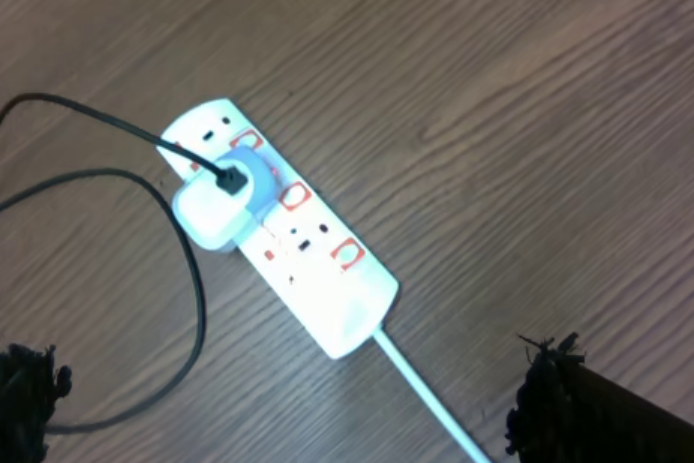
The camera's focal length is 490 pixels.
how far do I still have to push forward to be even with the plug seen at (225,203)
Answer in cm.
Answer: Approximately 20.7 cm
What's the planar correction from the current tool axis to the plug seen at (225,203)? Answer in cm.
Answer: 4.3 cm left and 6.1 cm down
